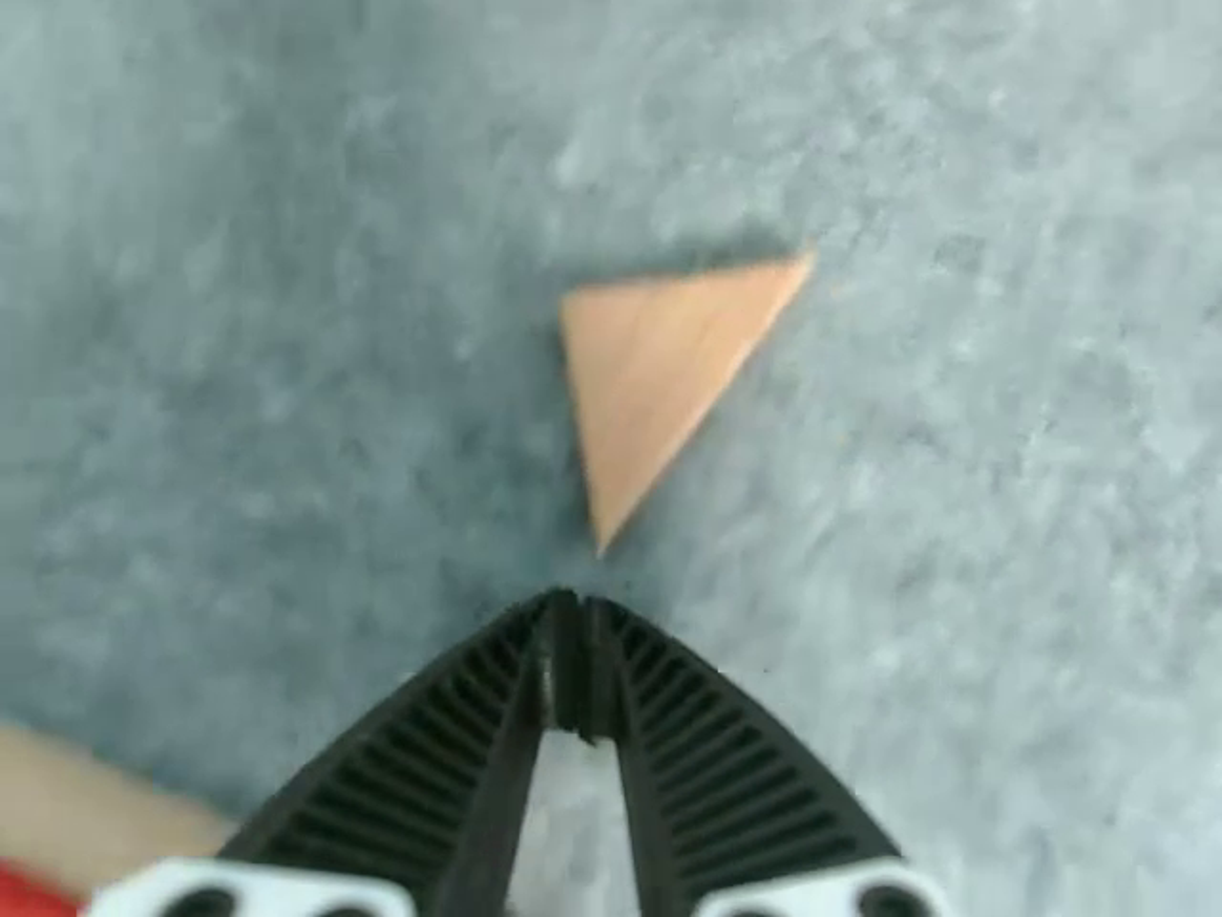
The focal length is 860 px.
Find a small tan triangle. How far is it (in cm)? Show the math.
Location: (655, 348)
Endpoints: (566, 300), (708, 405)
Size in the image = √((708 - 566)² + (405 - 300)²) = 177 px
Physical size ≈ 2.5 cm
Distance = focal length · physical size / size in the image = 860 · 2.5 / 177 = 12.1 cm
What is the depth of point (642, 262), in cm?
12.2
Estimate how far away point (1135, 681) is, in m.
0.124
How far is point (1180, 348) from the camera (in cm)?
12.6
